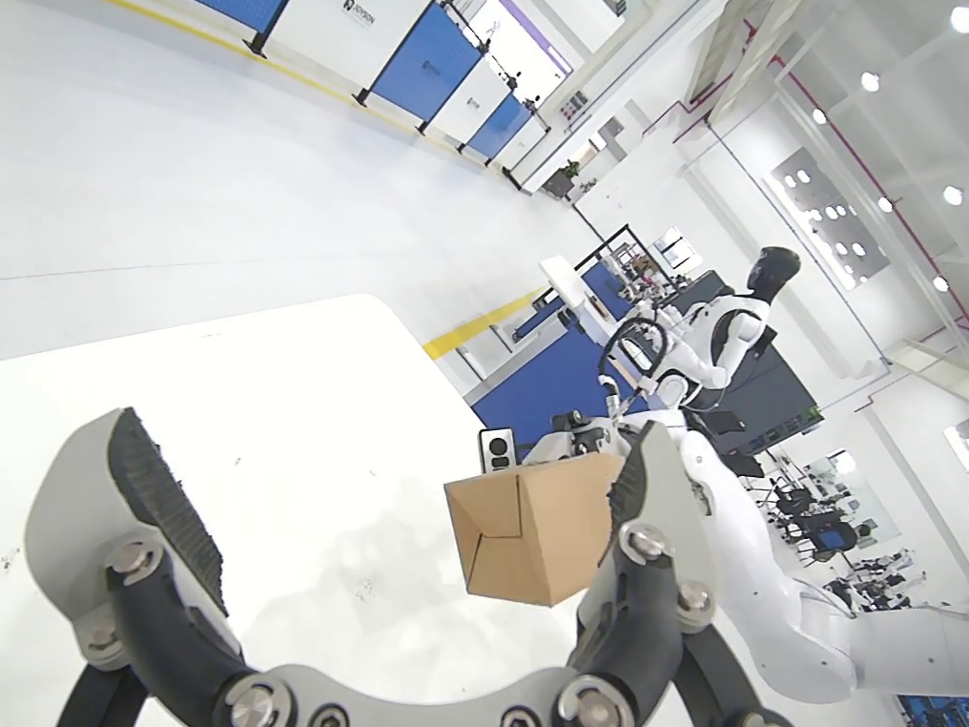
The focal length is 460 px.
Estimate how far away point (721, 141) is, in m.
5.773
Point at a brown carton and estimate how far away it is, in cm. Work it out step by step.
Location: (529, 527)
Opposite edges: (532, 465), (556, 603)
Size in pixels = √((556 - 532)² + (603 - 465)²) = 140 px
Actual size ≈ 8.0 cm
Distance = focal length × actual size / size in pixels = 460 × 8.0 / 140 = 26.3 cm
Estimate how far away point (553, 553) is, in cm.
26.9
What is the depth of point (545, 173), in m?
6.112
